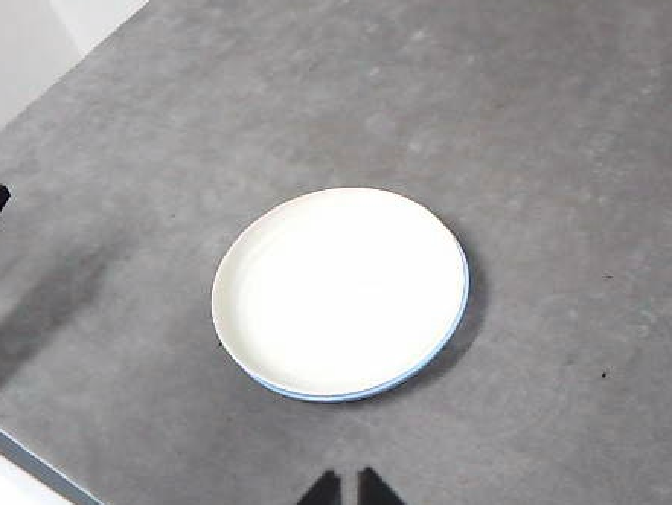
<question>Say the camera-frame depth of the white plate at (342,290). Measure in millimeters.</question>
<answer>559 mm</answer>
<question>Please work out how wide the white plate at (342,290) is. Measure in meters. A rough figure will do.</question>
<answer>0.20 m</answer>
